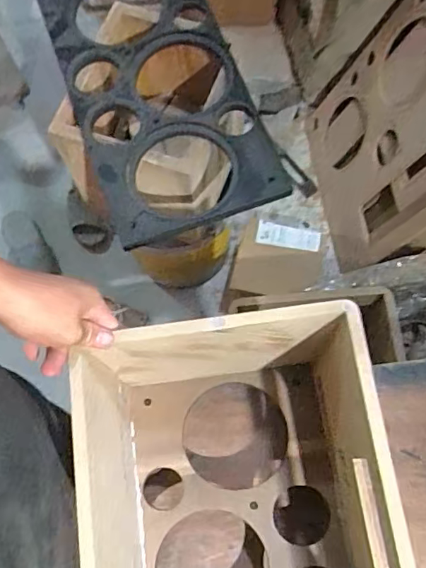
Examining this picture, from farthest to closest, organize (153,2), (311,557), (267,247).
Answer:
(267,247) > (153,2) > (311,557)

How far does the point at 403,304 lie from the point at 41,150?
1.031 meters

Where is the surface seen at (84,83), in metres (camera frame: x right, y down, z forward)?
(-0.208, -0.321, 0.865)

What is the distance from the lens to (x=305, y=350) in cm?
66.3

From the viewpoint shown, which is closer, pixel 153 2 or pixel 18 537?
pixel 18 537

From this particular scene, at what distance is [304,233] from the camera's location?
1.166 meters

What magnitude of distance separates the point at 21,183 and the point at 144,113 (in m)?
0.761

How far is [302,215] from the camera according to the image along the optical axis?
134.5 cm

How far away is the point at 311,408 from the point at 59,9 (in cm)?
73.0

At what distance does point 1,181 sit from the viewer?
4.700 feet

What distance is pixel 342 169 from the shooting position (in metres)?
1.301

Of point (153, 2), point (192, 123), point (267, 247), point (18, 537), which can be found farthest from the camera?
point (267, 247)

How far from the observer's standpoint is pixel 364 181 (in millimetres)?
1226

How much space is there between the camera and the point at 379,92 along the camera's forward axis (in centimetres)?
119.1

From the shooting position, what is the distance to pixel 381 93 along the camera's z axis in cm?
118.1

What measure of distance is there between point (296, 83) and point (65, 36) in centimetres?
73.5

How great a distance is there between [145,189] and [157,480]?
46.4cm

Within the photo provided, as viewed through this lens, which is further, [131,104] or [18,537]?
[131,104]

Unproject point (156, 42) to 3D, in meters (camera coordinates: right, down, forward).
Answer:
(-0.087, -0.371, 0.830)

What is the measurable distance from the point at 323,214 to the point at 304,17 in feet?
1.510

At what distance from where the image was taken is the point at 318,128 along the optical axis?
1.383 meters

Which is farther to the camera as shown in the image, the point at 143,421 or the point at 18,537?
the point at 143,421

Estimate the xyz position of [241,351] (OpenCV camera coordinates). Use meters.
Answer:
(0.034, 0.081, 0.591)
